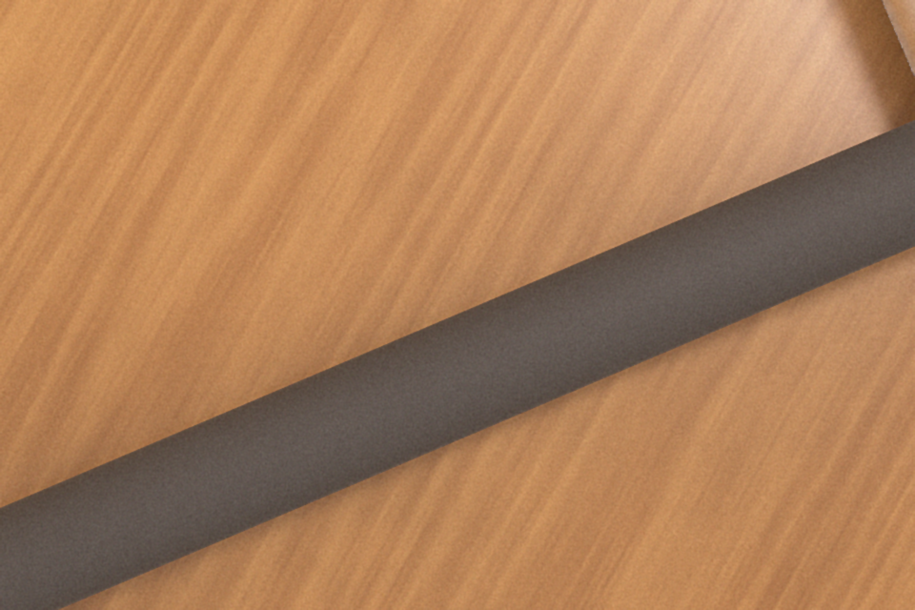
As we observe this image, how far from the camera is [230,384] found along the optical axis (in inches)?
15.06

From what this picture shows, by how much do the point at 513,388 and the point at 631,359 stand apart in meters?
0.03

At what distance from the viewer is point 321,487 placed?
36.2 cm

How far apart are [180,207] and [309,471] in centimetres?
6.9

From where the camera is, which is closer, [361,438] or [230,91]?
[361,438]

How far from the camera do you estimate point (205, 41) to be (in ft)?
1.26

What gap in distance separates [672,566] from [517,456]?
0.139ft

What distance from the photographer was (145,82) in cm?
38.3

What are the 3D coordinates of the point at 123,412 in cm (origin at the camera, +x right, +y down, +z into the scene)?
(-7.4, 2.4, 38.2)

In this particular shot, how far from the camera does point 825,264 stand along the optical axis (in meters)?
0.36

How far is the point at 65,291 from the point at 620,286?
0.12 m

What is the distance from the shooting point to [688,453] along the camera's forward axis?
38.2cm

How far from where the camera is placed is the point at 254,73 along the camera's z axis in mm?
383

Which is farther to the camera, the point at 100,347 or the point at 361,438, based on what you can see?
the point at 100,347

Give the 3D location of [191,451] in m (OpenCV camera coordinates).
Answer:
(-0.056, 0.031, 0.359)

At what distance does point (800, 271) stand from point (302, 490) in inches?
4.47

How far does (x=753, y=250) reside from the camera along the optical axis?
0.36 metres

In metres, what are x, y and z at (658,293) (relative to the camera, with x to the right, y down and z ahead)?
(0.042, -0.002, 0.357)

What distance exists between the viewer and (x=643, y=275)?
0.36m

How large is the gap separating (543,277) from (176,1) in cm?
10.3
